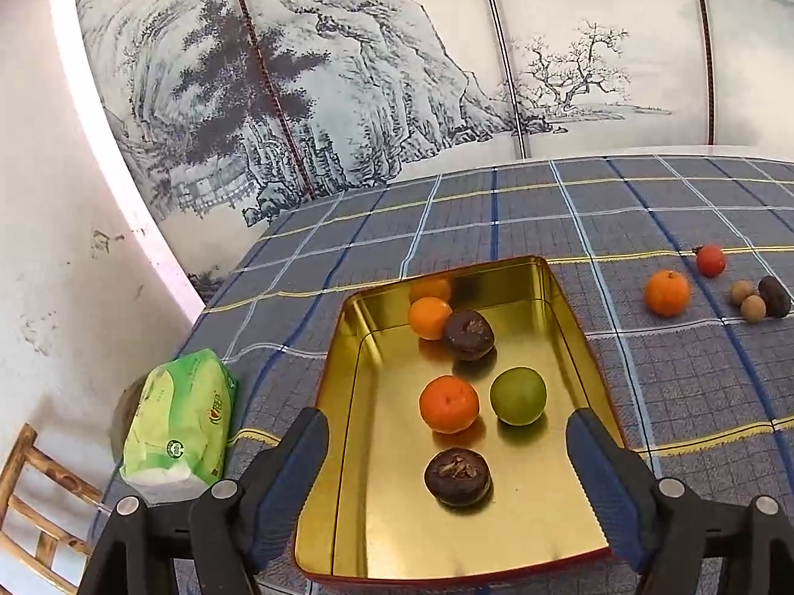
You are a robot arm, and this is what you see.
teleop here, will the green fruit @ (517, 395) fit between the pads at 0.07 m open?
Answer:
Yes.
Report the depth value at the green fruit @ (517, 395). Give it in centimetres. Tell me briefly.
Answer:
In this image, the depth of the green fruit @ (517, 395) is roughly 22.4 cm.
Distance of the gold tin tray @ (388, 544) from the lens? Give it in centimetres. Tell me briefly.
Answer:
The gold tin tray @ (388, 544) has a depth from the camera of 19.3 cm.
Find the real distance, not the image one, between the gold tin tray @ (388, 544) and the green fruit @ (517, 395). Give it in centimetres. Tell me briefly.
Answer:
distance from the gold tin tray @ (388, 544) to the green fruit @ (517, 395) is roughly 12.4 cm
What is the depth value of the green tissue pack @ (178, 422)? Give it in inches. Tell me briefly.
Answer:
Relative to the camera, the green tissue pack @ (178, 422) sits at a depth of 9.2 in.
